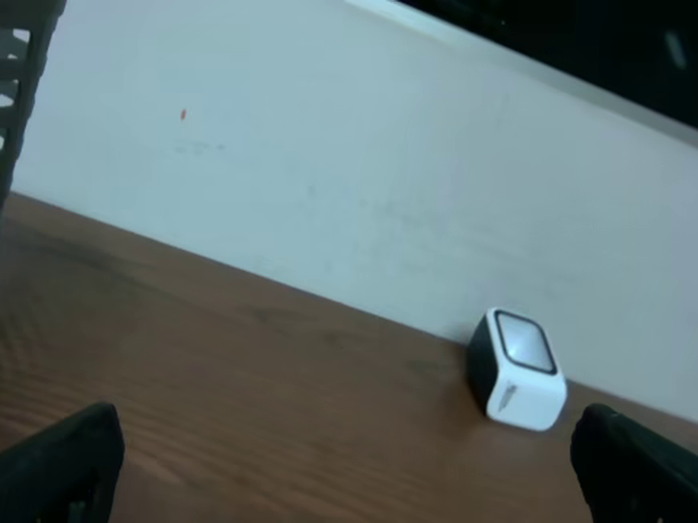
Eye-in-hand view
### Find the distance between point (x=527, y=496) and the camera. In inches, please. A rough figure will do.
About 17 in.

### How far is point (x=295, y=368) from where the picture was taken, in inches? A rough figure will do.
19 in.

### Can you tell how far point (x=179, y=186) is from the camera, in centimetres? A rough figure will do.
Estimated at 58 cm.

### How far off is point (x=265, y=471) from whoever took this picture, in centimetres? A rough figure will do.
It's 35 cm away.

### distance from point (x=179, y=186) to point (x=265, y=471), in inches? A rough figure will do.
About 15 in, straight-line.

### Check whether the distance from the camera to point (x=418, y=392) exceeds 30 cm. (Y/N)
Y

